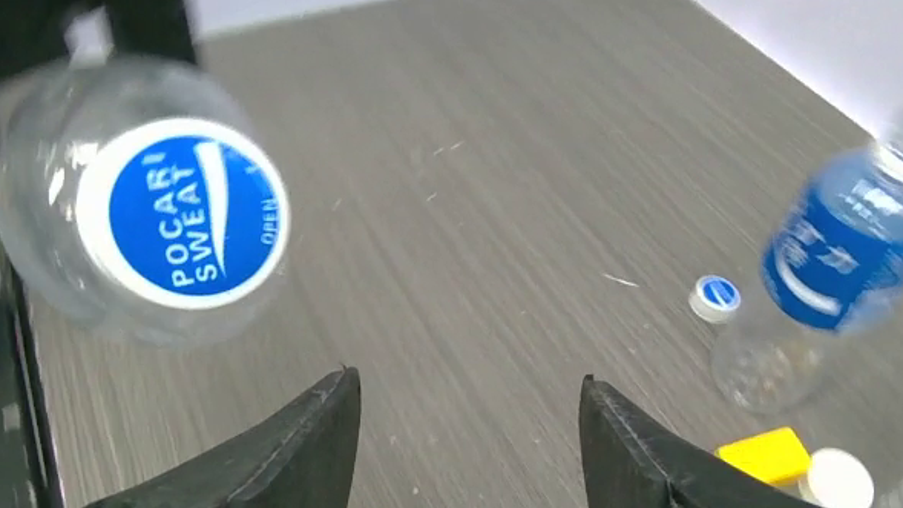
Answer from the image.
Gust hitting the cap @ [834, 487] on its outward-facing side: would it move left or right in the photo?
Left.
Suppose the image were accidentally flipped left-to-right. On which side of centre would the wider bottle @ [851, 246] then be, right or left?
Left.
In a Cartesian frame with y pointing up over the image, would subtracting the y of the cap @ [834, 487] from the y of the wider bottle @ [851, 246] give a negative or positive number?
Positive.
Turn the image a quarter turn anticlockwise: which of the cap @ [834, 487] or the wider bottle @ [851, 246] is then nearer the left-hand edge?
The wider bottle.
